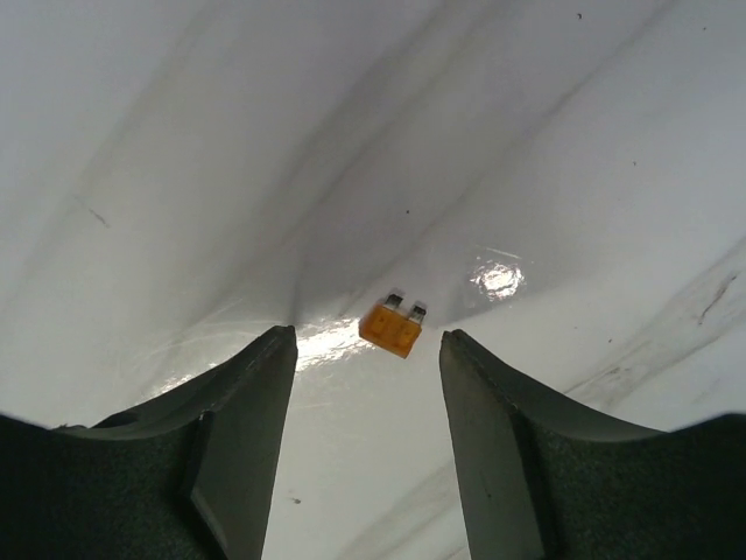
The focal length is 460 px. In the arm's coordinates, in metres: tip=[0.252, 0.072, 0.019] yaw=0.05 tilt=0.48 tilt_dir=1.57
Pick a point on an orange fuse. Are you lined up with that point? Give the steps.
Orange fuse: at (392, 324)
Spot straight below the gripper: (359, 323)
Gap right in the image ≈ 0.011 m
Gap up in the image ≈ 0.000 m
Image right, in the arm's axes = (cos(yaw), sin(yaw)) = (cos(0.05), sin(0.05)) = (0.999, 0.050)
Image up, in the arm's axes = (-sin(yaw), cos(yaw)) = (-0.050, 0.999)
Move = gap right · image right + gap up · image up = 0.011 · (0.999, 0.050) + 0.000 · (-0.050, 0.999) = (0.011, 0.001) m
New position = tip + move = (0.252, 0.072) + (0.011, 0.001) = (0.263, 0.073) m
Length of the move = √(0.011² + 0.001²) = 0.011 m
Lined up (within 0.02 m)? 0.011 < 0.02, so yes
